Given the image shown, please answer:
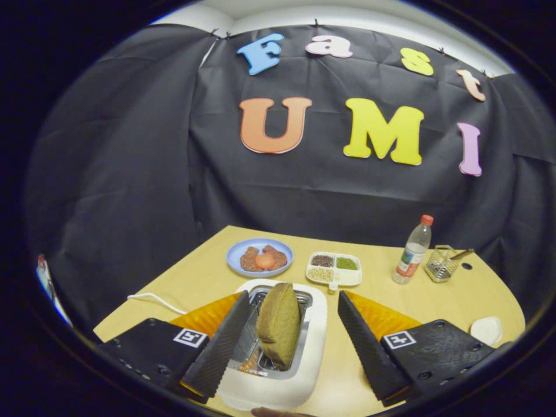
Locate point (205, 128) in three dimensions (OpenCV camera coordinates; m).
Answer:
(-0.349, -0.419, 0.743)

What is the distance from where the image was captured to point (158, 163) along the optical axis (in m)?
0.646

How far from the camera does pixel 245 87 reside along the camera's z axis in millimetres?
699

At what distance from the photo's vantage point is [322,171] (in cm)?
73.5

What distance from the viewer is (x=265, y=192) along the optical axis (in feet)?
2.629

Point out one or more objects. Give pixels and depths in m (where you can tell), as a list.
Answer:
- blue plate (259, 258): 0.529 m
- divided tray (334, 269): 0.492 m
- bread slice (278, 330)
- bottle (413, 251): 0.380 m
- toaster (274, 370)

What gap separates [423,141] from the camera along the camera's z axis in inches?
22.89

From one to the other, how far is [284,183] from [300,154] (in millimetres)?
157

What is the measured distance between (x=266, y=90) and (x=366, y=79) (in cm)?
45.9

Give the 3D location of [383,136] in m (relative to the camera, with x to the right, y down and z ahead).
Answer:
(0.428, -0.352, 0.636)

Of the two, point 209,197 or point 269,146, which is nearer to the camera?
point 269,146

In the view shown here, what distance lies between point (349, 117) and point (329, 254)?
62.6 cm

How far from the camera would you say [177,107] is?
63.4 cm

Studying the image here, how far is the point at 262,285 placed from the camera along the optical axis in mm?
231

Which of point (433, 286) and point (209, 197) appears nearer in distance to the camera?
point (433, 286)

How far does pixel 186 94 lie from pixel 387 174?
3.364 feet

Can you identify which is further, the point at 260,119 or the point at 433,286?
the point at 260,119

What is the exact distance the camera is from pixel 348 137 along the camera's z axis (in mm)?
676
